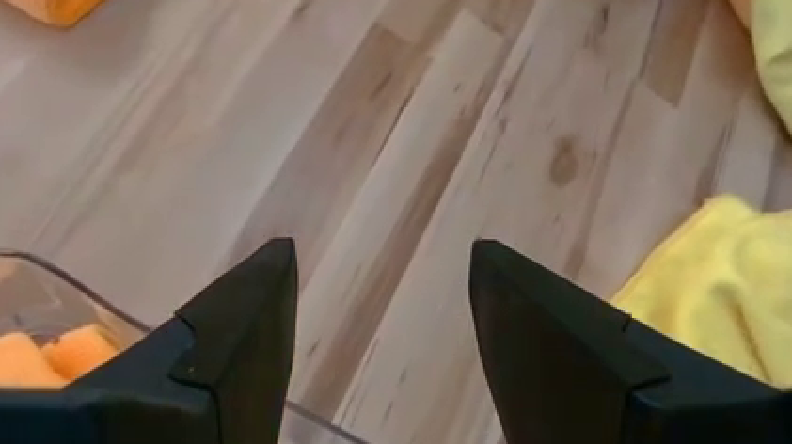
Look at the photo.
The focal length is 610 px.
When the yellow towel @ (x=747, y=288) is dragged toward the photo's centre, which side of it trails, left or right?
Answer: right
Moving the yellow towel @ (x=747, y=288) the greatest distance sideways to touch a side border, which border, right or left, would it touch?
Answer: left
